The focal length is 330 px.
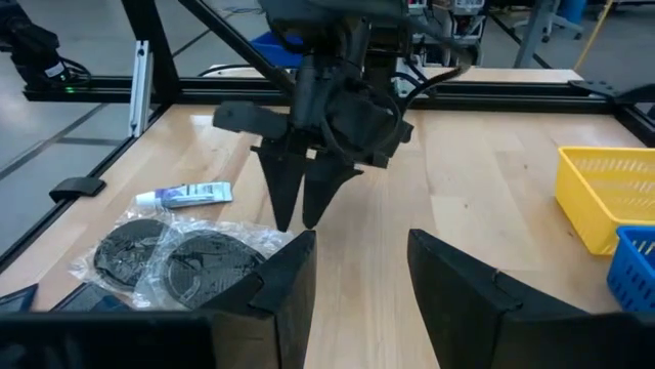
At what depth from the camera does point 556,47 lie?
3.084 meters

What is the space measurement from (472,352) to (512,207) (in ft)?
1.123

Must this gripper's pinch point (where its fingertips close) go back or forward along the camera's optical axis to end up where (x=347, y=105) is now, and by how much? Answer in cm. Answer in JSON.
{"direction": "forward", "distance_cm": 16.5}

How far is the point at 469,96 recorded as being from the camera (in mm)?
530

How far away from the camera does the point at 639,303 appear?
24.6 cm

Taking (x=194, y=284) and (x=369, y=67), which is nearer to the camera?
(x=194, y=284)

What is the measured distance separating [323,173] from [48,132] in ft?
8.583

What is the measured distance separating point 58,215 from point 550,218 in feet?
1.786

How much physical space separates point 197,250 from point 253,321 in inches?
11.20

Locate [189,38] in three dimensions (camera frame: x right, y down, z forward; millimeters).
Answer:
(-1409, -1497, 3317)

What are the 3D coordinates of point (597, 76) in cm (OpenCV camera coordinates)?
(210.2, -86.4, 256.3)

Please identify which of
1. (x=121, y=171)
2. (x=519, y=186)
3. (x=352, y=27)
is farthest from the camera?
(x=121, y=171)

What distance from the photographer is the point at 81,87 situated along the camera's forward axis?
0.613m

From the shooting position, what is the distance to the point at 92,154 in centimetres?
196.7

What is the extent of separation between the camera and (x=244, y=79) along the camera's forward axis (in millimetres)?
593

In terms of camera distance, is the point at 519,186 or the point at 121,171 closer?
the point at 519,186

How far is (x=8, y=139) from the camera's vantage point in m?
2.080

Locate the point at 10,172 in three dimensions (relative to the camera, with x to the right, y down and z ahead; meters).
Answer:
(-1.785, -0.079, 1.833)

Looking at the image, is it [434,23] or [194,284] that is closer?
[194,284]

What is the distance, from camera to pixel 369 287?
293 mm

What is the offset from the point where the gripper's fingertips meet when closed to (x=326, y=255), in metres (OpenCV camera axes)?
(-0.013, 0.048, 0.212)

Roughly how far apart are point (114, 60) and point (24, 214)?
1.552m

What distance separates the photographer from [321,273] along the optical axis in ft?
1.003

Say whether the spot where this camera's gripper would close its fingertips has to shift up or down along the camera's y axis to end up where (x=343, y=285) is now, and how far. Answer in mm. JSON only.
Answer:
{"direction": "down", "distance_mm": 70}

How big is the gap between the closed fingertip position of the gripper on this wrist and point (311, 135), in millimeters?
185

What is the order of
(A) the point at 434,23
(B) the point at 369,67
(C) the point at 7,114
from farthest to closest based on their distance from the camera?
(C) the point at 7,114
(A) the point at 434,23
(B) the point at 369,67

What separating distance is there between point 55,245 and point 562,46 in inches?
156.44
